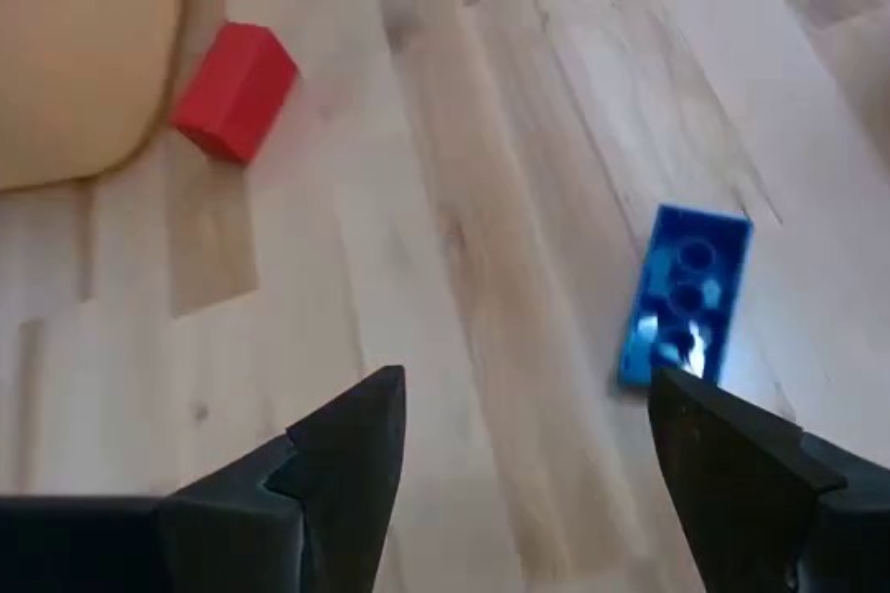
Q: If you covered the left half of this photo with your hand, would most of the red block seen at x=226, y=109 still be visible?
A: No.
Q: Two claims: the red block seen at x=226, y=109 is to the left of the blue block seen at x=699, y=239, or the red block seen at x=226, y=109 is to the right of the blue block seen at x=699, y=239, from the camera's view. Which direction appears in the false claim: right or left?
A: Right.
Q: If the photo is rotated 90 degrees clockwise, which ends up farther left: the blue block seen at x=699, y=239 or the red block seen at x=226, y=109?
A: The blue block.
